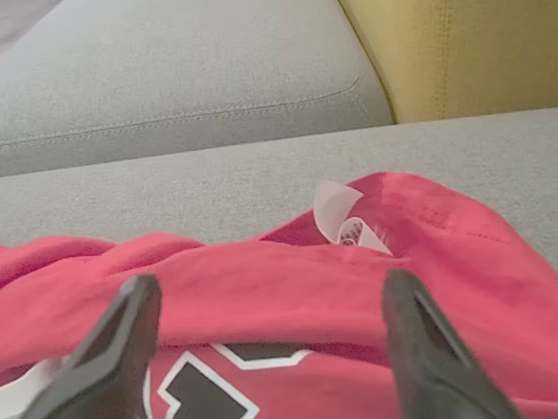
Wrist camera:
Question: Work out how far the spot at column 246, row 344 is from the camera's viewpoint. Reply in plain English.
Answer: The spot at column 246, row 344 has a depth from the camera of 6.4in.

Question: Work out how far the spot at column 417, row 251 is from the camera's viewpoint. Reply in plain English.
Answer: The spot at column 417, row 251 has a depth from the camera of 9.1in.

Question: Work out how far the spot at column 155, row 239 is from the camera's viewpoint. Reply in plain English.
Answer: The spot at column 155, row 239 has a depth from the camera of 8.2in.

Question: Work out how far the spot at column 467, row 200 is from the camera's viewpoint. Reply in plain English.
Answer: The spot at column 467, row 200 has a depth from the camera of 9.0in.

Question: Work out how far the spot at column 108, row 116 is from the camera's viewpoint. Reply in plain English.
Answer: The spot at column 108, row 116 has a depth from the camera of 23.8in.

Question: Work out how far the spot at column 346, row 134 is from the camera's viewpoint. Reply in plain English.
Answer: The spot at column 346, row 134 has a depth from the camera of 17.0in.

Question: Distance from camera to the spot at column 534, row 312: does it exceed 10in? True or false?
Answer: false

